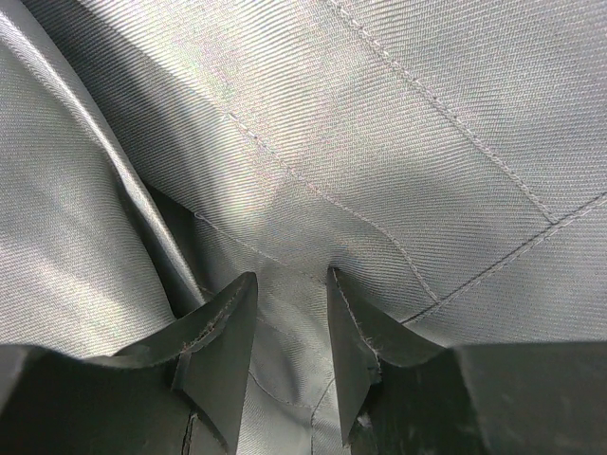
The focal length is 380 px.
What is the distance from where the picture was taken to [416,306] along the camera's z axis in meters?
0.141

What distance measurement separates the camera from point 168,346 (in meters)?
0.076

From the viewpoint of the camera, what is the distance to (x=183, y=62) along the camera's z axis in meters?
0.121

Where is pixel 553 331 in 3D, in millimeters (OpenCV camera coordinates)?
(82, 34, 123)

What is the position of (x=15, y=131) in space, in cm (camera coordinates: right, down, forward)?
(-9.4, -3.2, 12.0)

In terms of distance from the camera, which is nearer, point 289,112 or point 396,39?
point 396,39

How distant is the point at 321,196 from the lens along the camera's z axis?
0.424 ft

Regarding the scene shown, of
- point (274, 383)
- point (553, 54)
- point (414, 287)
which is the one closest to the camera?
point (553, 54)

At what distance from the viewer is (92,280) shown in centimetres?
13.3

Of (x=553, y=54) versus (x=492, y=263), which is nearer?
(x=553, y=54)

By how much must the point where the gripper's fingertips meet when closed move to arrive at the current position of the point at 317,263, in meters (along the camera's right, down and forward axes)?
(0.010, -0.006, 0.001)

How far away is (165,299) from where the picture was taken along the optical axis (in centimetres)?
14.9

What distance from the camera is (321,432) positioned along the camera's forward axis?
21.1 centimetres

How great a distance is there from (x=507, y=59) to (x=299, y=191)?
72 mm

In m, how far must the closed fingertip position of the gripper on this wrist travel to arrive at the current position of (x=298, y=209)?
0.030

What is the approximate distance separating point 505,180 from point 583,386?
0.274ft

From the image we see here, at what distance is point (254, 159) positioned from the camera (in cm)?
13.0

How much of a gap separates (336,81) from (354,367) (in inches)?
3.03

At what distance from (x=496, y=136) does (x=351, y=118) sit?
1.56 inches

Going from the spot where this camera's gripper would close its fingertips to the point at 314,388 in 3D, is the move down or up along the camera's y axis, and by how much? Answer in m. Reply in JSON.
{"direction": "down", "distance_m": 0.065}

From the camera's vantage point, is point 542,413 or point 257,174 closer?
point 542,413

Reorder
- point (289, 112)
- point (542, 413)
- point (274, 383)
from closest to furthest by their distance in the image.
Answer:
point (542, 413)
point (289, 112)
point (274, 383)

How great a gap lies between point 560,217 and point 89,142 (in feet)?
0.504

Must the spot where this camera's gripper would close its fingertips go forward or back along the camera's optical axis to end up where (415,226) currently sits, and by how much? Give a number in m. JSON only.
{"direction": "back", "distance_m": 0.027}

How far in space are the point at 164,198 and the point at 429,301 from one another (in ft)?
0.370

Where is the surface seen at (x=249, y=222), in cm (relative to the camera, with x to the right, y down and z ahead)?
(-2.2, -0.3, 14.7)

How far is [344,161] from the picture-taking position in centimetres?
11.9
